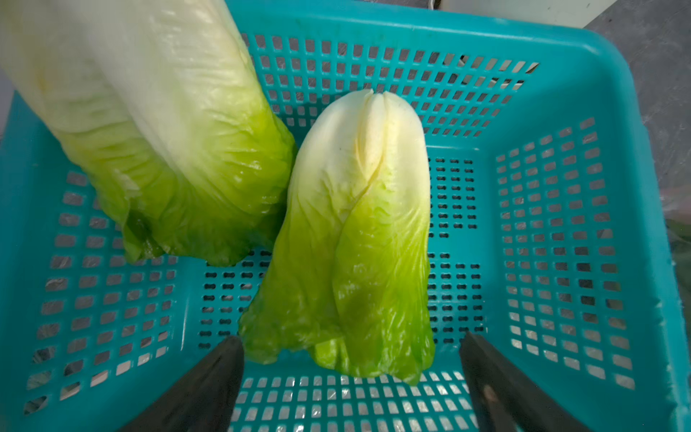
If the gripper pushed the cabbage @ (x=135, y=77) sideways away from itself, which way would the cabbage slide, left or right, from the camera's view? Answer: Left.
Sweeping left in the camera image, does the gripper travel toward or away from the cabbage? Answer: Toward.
